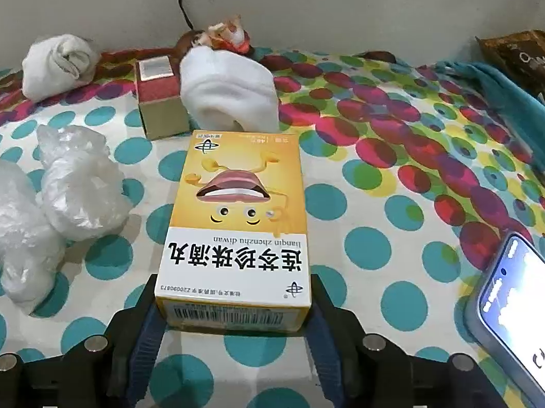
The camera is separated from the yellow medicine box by 10.4 cm.
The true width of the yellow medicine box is 4.9 cm.
